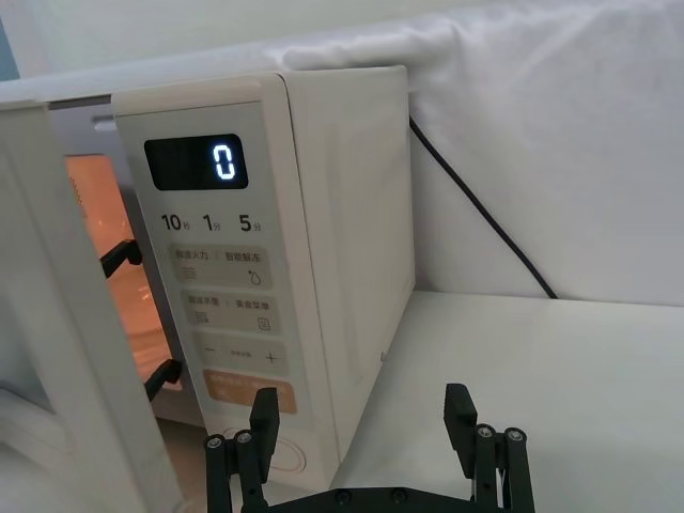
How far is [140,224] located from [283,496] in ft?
0.63

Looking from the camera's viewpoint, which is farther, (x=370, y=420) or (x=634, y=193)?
(x=634, y=193)

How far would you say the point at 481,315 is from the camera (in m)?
0.46

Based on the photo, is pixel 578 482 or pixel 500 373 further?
pixel 500 373

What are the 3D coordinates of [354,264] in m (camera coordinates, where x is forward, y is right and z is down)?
(0.278, 0.006, 0.001)

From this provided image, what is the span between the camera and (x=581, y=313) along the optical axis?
1.433 ft

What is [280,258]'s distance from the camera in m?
0.20

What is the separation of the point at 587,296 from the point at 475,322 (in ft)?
0.42

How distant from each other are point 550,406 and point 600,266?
7.37 inches

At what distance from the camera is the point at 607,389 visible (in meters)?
0.33

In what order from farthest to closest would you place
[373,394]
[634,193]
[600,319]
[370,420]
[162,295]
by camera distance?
[600,319]
[634,193]
[373,394]
[370,420]
[162,295]

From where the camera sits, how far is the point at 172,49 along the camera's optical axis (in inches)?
24.35

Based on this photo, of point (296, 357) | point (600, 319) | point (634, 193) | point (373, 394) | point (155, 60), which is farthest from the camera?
point (155, 60)

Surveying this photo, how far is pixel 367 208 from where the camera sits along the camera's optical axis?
299mm

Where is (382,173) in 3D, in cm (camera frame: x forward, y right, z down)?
(33.4, 2.9, -7.1)

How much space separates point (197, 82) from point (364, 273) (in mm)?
168

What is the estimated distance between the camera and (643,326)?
0.40m

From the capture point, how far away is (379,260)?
0.34 m

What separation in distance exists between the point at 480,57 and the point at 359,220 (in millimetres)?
223

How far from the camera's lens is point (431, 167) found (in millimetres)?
451

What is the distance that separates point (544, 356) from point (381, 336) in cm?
15.5

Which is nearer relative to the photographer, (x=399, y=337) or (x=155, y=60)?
(x=399, y=337)

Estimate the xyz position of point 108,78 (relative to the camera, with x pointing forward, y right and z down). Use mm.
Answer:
(544, -309, -241)
